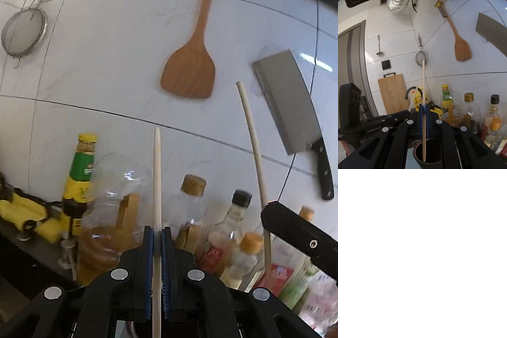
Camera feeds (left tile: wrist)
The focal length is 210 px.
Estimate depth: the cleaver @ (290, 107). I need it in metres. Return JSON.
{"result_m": 0.324}
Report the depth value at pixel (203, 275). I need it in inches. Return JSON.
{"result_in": 3.0}
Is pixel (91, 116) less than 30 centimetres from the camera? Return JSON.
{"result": false}
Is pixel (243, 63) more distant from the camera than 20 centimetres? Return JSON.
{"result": true}
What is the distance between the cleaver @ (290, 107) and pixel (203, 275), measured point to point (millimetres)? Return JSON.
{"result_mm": 355}
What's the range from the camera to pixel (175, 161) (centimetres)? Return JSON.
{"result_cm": 40.1}
